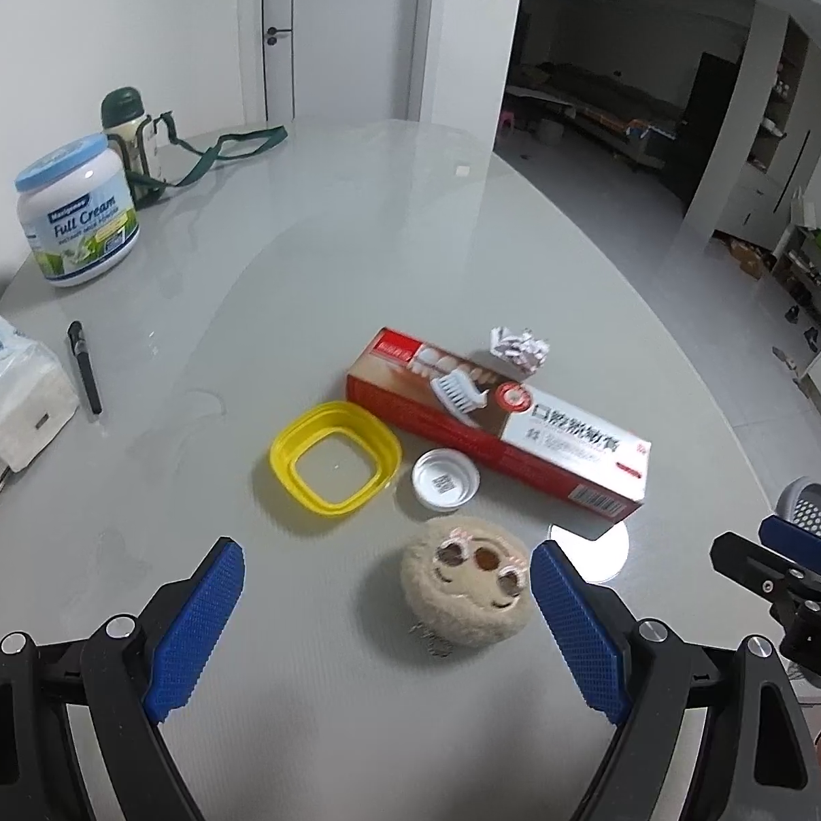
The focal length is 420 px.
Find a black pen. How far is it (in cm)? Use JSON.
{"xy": [75, 331], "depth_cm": 31.5}
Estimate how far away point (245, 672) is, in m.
0.192
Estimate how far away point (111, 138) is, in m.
0.372
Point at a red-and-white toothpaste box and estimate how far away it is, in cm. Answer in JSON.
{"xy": [510, 426], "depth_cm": 24.9}
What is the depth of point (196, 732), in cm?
16.8
